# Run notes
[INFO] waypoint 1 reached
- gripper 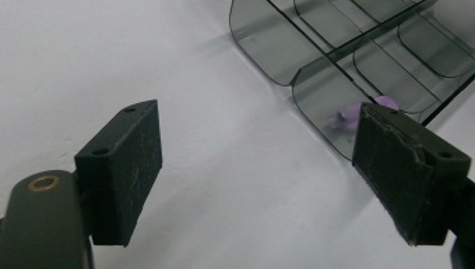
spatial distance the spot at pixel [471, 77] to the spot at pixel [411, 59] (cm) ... 6.6
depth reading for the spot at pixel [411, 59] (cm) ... 22.2
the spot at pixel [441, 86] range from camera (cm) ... 21.4
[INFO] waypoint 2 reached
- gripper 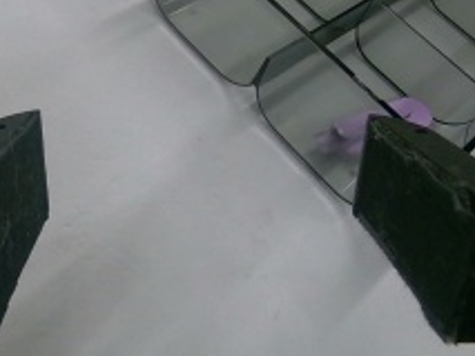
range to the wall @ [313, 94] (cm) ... 15.4
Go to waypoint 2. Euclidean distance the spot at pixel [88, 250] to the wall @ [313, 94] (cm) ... 8.4
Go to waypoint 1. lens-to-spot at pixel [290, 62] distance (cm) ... 16.5
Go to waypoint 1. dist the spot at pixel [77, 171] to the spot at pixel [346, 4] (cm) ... 24.0
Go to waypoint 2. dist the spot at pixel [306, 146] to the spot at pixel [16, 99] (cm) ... 10.0
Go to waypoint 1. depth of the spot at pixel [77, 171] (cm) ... 7.2
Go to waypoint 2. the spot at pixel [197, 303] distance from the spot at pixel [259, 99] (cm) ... 7.5
